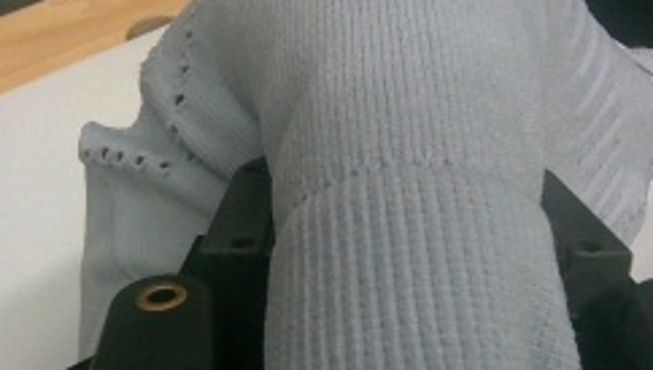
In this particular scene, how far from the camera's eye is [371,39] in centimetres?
8.0

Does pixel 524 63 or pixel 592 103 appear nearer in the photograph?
pixel 524 63

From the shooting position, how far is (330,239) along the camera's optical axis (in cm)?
6.4

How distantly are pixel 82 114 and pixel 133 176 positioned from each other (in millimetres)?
219

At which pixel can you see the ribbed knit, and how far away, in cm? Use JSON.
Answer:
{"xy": [411, 130], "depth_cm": 7.1}

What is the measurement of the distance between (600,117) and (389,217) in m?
0.071

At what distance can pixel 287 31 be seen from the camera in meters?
0.089

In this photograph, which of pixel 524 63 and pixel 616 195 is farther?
pixel 616 195

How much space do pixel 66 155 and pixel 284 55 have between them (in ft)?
0.854

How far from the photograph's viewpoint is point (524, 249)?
0.210 feet

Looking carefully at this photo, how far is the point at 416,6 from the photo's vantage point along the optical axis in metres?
0.082

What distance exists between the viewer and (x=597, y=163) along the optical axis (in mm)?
115

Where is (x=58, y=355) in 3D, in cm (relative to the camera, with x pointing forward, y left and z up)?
(24.5, 11.2, -7.1)

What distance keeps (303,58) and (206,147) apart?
4.5 centimetres

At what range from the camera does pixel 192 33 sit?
0.117 meters

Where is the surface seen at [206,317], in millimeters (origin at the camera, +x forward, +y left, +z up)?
(69, 14, -15)

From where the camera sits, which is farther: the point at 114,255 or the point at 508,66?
the point at 114,255

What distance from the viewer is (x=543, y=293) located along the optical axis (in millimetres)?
64
